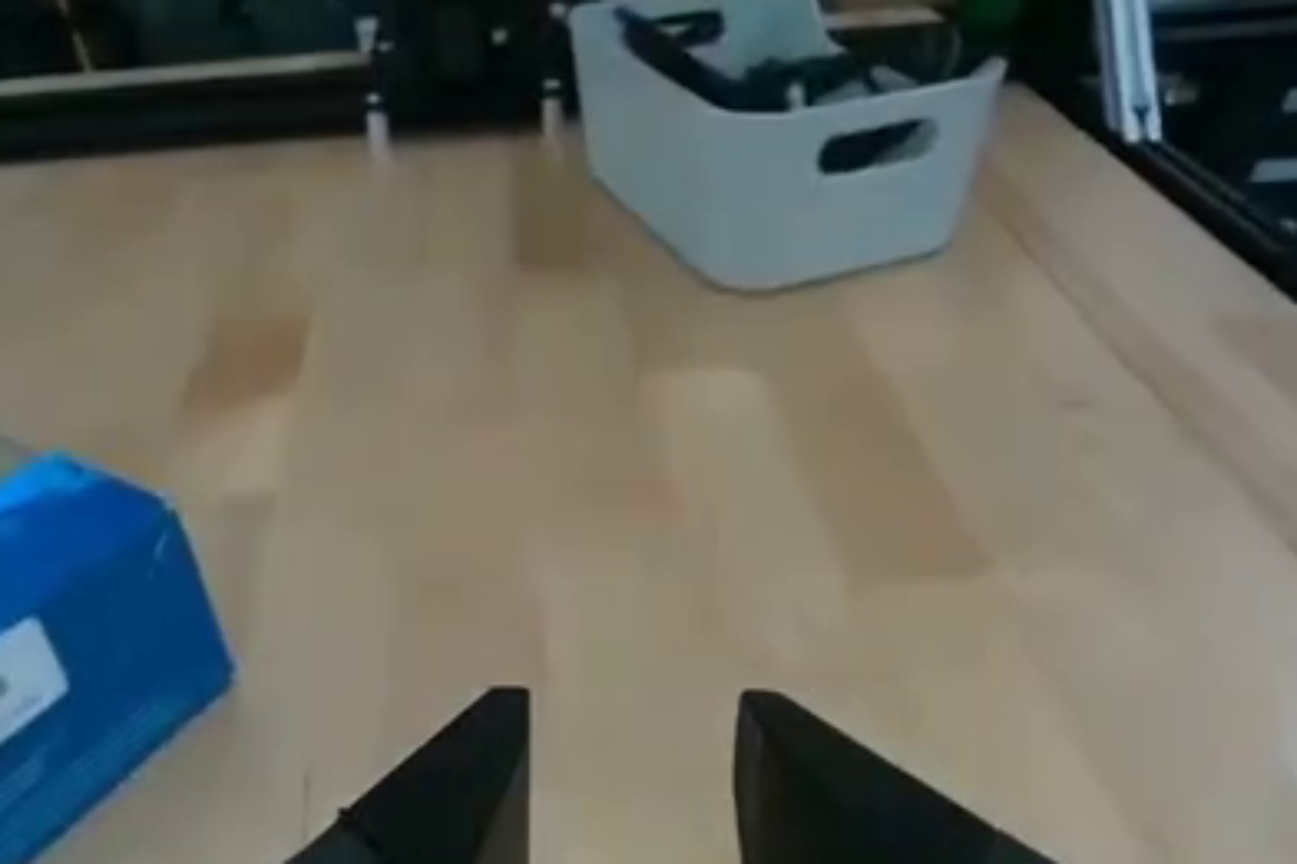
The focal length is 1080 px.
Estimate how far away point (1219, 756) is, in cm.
27.9
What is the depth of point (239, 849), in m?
0.275
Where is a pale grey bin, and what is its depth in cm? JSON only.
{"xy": [706, 167], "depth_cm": 44.9}
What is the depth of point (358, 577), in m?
0.352
